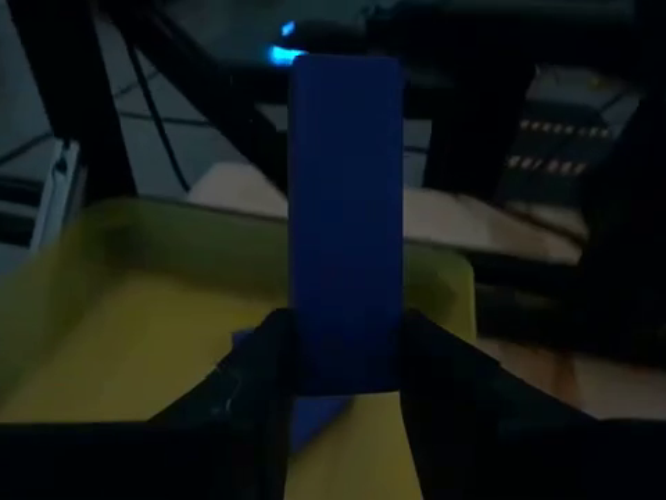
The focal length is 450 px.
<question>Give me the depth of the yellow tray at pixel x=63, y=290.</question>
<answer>10.8 inches.</answer>
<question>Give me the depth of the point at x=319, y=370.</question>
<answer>3.7 inches.</answer>
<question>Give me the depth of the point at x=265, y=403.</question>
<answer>2.5 inches.</answer>
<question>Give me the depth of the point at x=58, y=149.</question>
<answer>11.1 inches.</answer>
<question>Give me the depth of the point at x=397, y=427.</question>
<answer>9.7 inches.</answer>
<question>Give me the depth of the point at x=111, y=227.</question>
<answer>11.9 inches.</answer>
